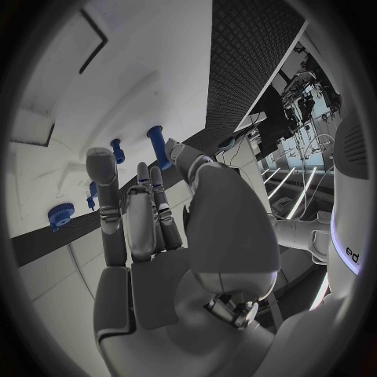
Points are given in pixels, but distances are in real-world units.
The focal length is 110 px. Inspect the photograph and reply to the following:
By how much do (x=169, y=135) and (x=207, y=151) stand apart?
15.31 inches

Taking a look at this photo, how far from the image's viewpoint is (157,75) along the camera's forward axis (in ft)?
0.220

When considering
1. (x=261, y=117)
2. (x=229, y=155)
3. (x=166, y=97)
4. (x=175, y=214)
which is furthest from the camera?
(x=175, y=214)

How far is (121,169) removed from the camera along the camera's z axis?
0.171 m

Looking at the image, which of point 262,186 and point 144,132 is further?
point 262,186

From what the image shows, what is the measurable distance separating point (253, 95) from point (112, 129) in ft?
0.929

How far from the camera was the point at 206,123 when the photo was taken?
0.217m

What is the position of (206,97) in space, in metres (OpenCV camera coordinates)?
(0.030, -0.107, 0.132)

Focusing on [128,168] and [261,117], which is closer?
[128,168]

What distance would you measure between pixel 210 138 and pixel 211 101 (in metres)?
0.207

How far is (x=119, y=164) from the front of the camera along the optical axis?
15.1cm

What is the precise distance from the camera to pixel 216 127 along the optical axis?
272 mm

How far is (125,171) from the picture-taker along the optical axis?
7.55 inches

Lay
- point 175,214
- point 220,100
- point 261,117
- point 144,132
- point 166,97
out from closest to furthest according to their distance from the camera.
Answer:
point 166,97, point 144,132, point 220,100, point 261,117, point 175,214

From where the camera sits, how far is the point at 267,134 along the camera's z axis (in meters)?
0.919

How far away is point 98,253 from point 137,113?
1.475 metres

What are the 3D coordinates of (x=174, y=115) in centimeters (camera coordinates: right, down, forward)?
(-1.6, -7.9, 13.0)

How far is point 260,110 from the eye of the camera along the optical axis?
470mm

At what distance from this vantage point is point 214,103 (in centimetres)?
15.8

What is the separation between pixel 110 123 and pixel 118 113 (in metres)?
0.012

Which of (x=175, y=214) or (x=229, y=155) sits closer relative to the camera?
(x=229, y=155)

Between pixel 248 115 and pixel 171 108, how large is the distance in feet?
1.761

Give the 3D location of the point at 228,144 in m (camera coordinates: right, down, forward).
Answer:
(0.227, -0.184, 0.518)
